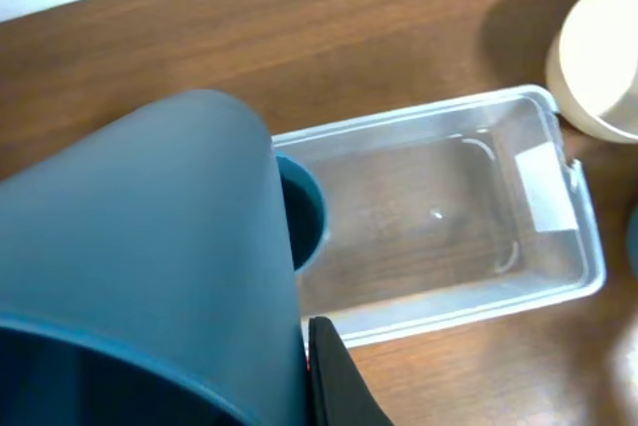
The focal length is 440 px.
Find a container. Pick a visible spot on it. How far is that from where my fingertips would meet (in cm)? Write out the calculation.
Where the fingertips would meet: pixel (302, 339), depth ~ 9.5 cm
Container: pixel (461, 241), depth ~ 46.2 cm
Ahead = object depth - fingertip depth = 46.2 - 9.5 = 36.7 cm
Right of the fingertips ~ 16.5 cm
Down from the fingertips ~ 2.4 cm
Total distance = sqrt(ahead**2 + right**2 + down**2) = sqrt(36.7**2 + 16.5**2 + 2.4**2) = 40.3 cm
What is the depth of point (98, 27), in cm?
51.0
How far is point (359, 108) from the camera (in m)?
0.486
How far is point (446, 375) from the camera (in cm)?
44.2
